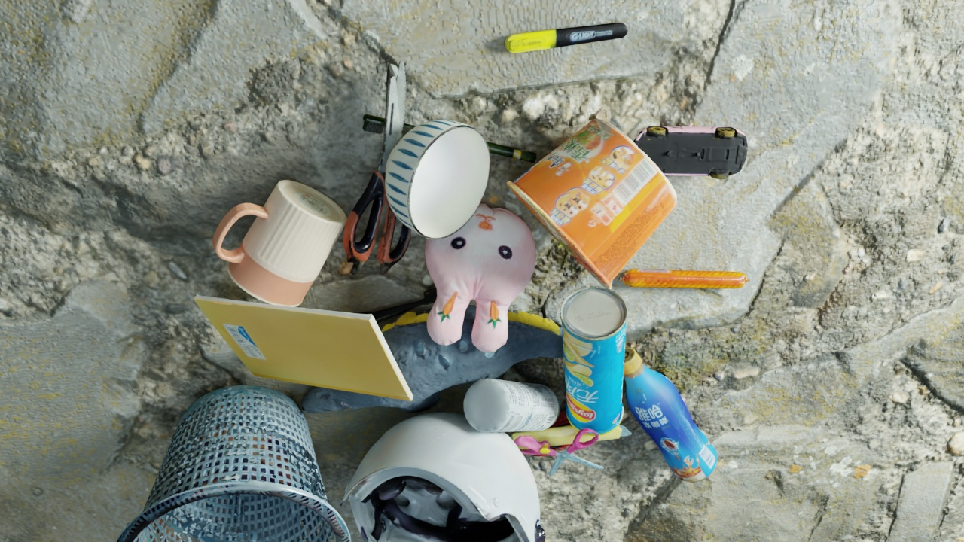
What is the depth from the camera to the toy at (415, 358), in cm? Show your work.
Opposite edges: (303, 409), (546, 319)
True size across the view: about 30.0 cm
Size in pixels = sqrt((546 - 303)^2 + (409 - 319)^2) = 259 px
Focal length: about 690 px
Depth = focal length * true size / size in pixels = 690 * 30.0 / 259 = 79.9 cm
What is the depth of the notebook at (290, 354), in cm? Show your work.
Opposite edges: (194, 299), (413, 397)
True size across the view: about 25.1 cm
Size in pixels = sqrt((413 - 194)^2 + (397 - 299)^2) = 240 px
Depth = focal length * true size / size in pixels = 690 * 25.1 / 240 = 72.2 cm
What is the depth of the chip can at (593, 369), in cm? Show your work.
Opposite edges: (599, 287), (599, 433)
True size across the view: about 16.6 cm
Size in pixels = 433 - 287 = 146 px
Depth = focal length * true size / size in pixels = 690 * 16.6 / 146 = 78.5 cm
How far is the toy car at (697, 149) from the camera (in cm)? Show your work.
Opposite edges: (633, 140), (747, 141)
True size across the view: about 12.3 cm
Size in pixels = sqrt((747 - 633)^2 + (141 - 140)^2) = 114 px
Depth = focal length * true size / size in pixels = 690 * 12.3 / 114 = 74.4 cm
